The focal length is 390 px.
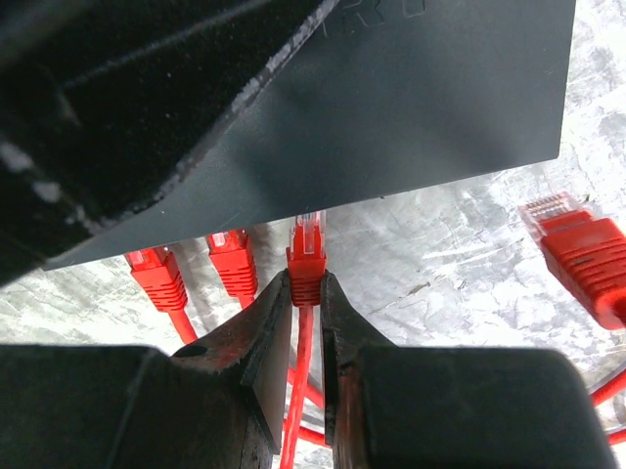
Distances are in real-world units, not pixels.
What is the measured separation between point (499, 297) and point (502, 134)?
0.093m

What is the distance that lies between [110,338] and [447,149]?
0.165 meters

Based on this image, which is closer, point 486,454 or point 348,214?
point 486,454

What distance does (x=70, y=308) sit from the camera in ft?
0.537

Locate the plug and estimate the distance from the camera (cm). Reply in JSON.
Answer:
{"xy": [305, 257], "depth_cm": 13.3}

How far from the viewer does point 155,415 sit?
0.036 meters

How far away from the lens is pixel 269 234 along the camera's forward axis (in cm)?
14.6

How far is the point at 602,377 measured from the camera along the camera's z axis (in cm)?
20.2

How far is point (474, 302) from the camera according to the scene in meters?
0.169

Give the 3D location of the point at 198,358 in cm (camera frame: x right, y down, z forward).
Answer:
(-2.2, 2.3, 7.0)

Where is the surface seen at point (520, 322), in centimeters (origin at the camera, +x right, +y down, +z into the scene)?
(9.3, 4.2, 17.7)

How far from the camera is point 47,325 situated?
0.554 ft

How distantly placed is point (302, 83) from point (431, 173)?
4.2 cm

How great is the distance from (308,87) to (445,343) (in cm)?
14.2

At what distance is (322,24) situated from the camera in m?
0.085

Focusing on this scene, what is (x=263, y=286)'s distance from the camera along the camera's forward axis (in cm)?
16.0

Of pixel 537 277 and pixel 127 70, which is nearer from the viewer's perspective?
pixel 127 70

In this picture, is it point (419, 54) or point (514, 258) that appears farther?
point (514, 258)
